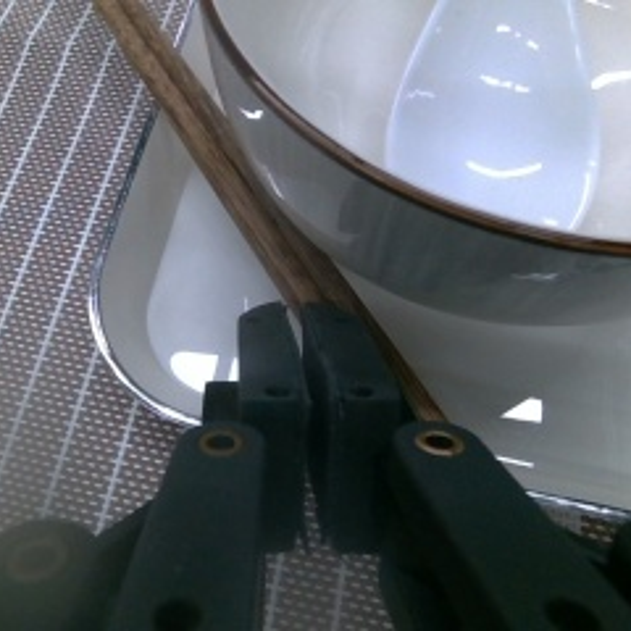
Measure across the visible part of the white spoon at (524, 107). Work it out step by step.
True size ≈ 4.0 cm
Endpoints: (404, 83), (595, 121)
Size in the image = √((595 − 404)² + (121 − 83)²) = 195 px
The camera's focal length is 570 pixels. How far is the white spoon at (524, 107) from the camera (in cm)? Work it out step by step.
Distance from the camera = focal length × true size / size in the image = 570 × 4.0 / 195 = 11.7 cm
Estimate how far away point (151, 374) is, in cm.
12.5
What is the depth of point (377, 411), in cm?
7.3
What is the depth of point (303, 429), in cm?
7.6
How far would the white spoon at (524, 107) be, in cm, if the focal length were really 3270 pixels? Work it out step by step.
Distance from the camera = focal length × true size / size in the image = 3270 × 4.0 / 195 = 67.1 cm
